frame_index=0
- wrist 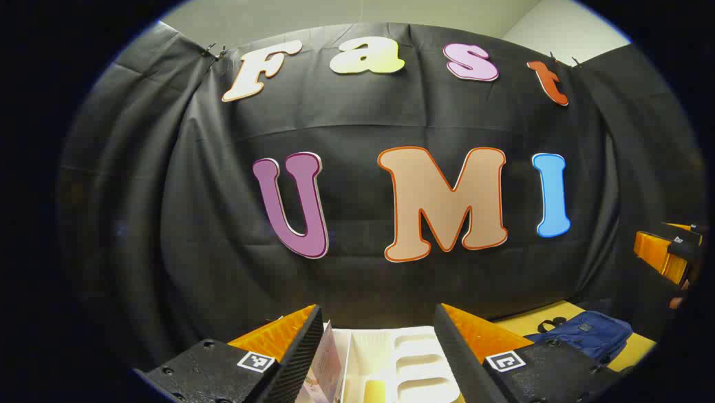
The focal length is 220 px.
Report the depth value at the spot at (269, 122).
20.8 inches.
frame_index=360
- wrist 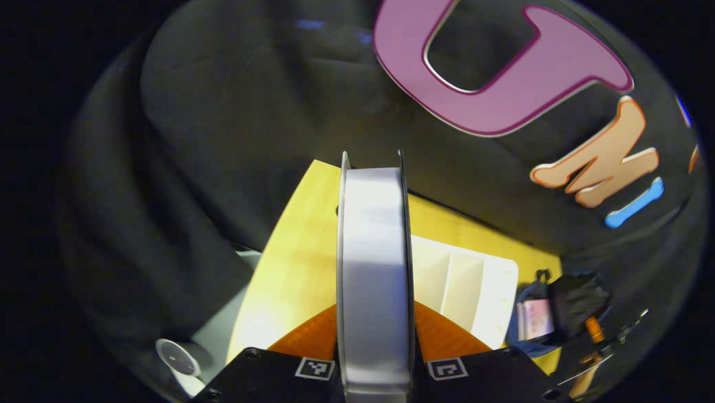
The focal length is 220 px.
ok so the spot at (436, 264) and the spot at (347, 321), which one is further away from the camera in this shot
The spot at (436, 264).
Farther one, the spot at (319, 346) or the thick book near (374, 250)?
The thick book near (374, 250).
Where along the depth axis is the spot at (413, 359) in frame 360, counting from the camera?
2.7 inches.
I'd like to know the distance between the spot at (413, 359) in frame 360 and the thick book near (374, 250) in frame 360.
2.5 inches.
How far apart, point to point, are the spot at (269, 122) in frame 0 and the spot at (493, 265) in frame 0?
28.5 inches.
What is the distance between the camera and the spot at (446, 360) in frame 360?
2.2 inches.
